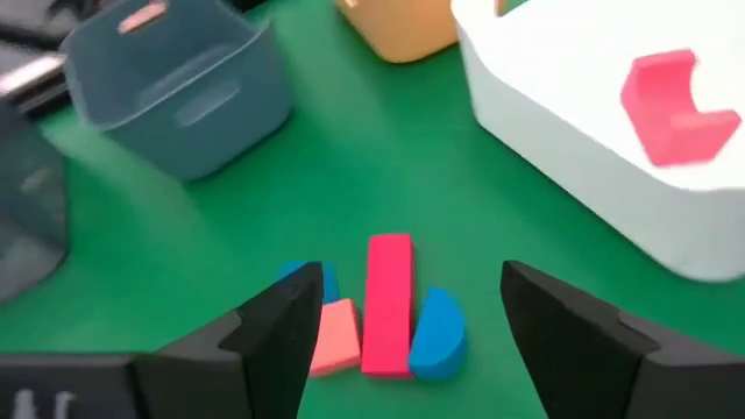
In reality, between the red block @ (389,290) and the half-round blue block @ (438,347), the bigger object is the red block.
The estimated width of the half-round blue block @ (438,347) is 22 mm.
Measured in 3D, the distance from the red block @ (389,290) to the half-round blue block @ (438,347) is 44 mm.
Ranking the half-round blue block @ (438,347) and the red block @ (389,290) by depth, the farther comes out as the red block.
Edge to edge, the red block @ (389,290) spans 24 mm.
